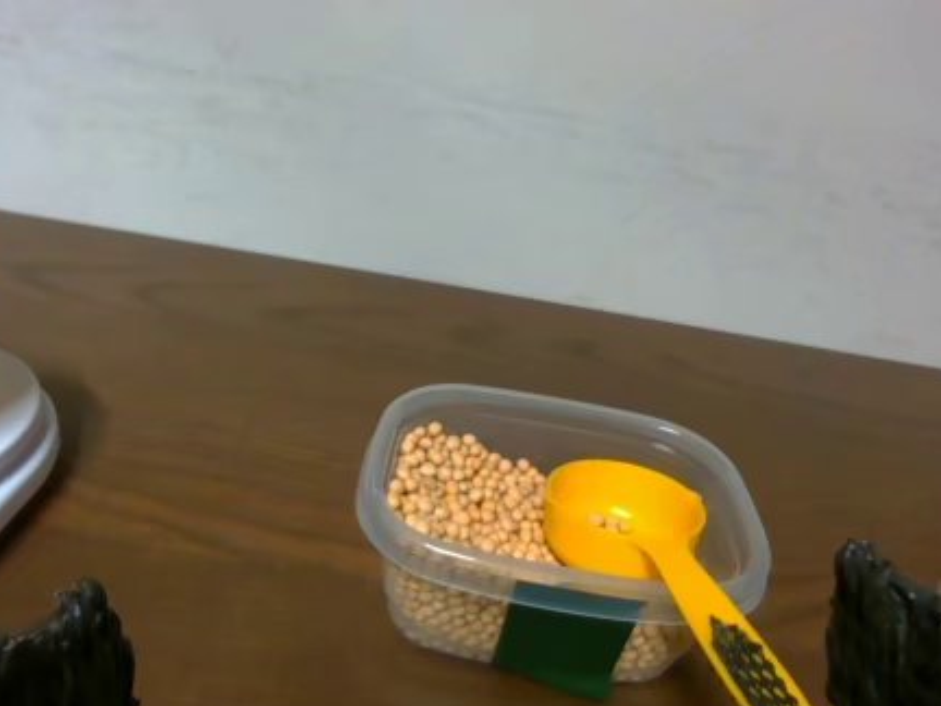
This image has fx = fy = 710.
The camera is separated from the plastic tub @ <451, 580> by 243mm.
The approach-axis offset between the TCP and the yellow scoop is 189mm.
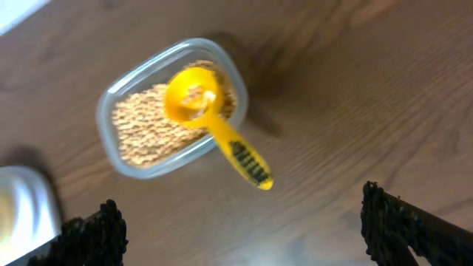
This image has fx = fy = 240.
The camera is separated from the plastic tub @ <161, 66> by 271mm.
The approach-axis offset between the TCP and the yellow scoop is 197mm.
